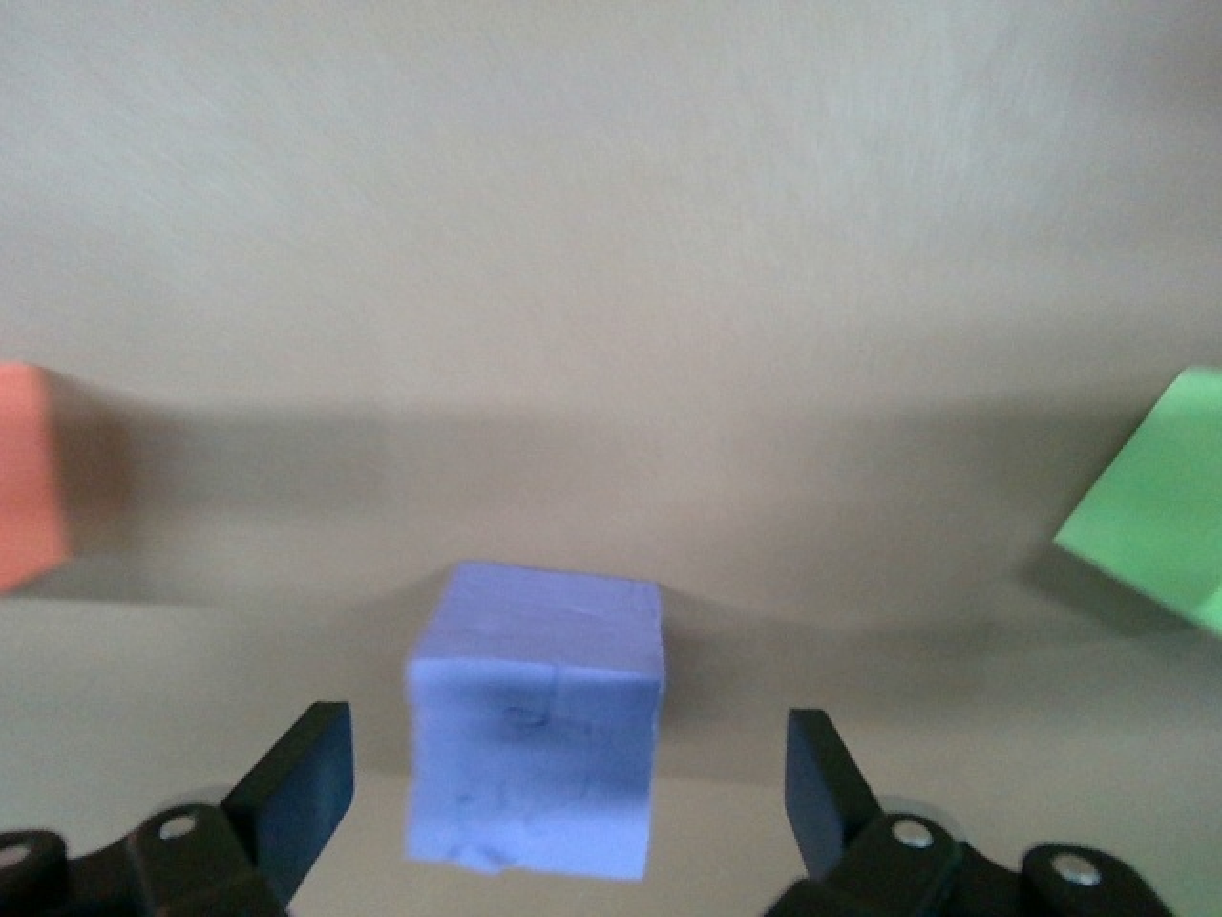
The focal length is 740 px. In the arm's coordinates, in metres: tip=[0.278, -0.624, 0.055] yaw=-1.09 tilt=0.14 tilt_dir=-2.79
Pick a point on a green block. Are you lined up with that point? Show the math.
Green block: at (1148, 524)
Going straight down, the gripper lands at: (572, 731)
Gap right in the picture ≈ 0.154 m
Gap up in the picture ≈ 0.035 m
Picture right, in the arm's axes = (cos(yaw), sin(yaw)) = (cos(-1.09), sin(-1.09)) = (0.462, -0.887)
Picture up, in the arm's axes = (-sin(yaw), cos(yaw)) = (0.887, 0.462)
Move = gap right · picture right + gap up · picture up = 0.154 · (0.462, -0.887) + 0.035 · (0.887, 0.462) = (0.102, -0.120) m
New position = tip + move = (0.278, -0.624) + (0.102, -0.120) = (0.380, -0.744) m
Distance to move = √(0.102² + (-0.120)²) = 0.157 m
Lined up (within 0.02 m)? 0.157 ≥ 0.02, so no
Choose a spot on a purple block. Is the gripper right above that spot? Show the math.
Purple block: at (537, 673)
Going straight down, the gripper lands at: (572, 731)
Gap right in the picture ≈ -0.007 m
Gap up in the picture ≈ 0.014 m
Picture right, in the arm's axes = (cos(yaw), sin(yaw)) = (cos(-1.09), sin(-1.09)) = (0.462, -0.887)
Picture up, in the arm's axes = (-sin(yaw), cos(yaw)) = (0.887, 0.462)
Move = gap right · picture right + gap up · picture up = -0.007 · (0.462, -0.887) + 0.014 · (0.887, 0.462) = (0.009, 0.013) m
New position = tip + move = (0.278, -0.624) + (0.009, 0.013) = (0.287, -0.611) m
Distance to move = √(0.009² + 0.013²) = 0.016 m
Lined up (within 0.02 m)? 0.016 < 0.02, so yes
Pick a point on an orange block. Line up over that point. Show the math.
Orange block: at (31, 507)
Going straight down, the gripper lands at: (572, 731)
Gap right in the picture ≈ -0.162 m
Gap up in the picture ≈ 0.040 m
Picture right, in the arm's axes = (cos(yaw), sin(yaw)) = (cos(-1.09), sin(-1.09)) = (0.462, -0.887)
Picture up, in the arm's axes = (-sin(yaw), cos(yaw)) = (0.887, 0.462)
Move = gap right · picture right + gap up · picture up = -0.162 · (0.462, -0.887) + 0.040 · (0.887, 0.462) = (-0.039, 0.162) m
New position = tip + move = (0.278, -0.624) + (-0.039, 0.162) = (0.239, -0.462) m
Distance to move = √((-0.039)² + 0.162²) = 0.167 m
Lined up before the move (within 0.02 m)? 0.167 ≥ 0.02, so no
